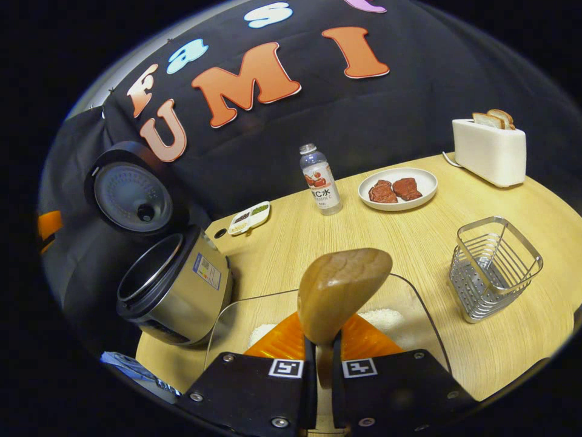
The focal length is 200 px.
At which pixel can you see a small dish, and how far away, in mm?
(250, 217), 636 mm

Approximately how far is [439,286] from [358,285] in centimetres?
21.3

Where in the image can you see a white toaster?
[488,152]

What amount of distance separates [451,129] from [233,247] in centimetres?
87.3

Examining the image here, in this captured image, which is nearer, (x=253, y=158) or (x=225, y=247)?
(x=225, y=247)

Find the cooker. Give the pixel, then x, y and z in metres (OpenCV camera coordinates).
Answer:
(174, 288), at (-0.173, 0.110, 0.226)

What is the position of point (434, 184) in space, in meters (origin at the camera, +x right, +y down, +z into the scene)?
(0.324, -0.092, 0.352)

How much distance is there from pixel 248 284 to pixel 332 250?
18.6 centimetres

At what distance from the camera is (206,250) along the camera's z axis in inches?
13.10

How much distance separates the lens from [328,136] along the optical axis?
580mm

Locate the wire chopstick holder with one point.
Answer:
(495,267)

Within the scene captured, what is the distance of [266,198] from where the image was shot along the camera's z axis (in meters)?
0.765

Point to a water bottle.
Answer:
(319,179)

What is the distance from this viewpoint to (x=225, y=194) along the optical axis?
0.774 m

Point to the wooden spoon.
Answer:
[344,288]

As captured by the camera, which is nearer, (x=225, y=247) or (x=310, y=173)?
(x=310, y=173)

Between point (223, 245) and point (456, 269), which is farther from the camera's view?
point (223, 245)

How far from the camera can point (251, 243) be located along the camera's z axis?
1.697 ft

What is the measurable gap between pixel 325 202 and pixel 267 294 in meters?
0.262

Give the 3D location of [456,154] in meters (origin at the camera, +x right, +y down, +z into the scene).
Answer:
(0.454, -0.213, 0.369)

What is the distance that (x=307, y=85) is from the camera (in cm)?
48.2

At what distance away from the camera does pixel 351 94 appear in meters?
0.478

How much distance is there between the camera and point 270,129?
1.955 ft
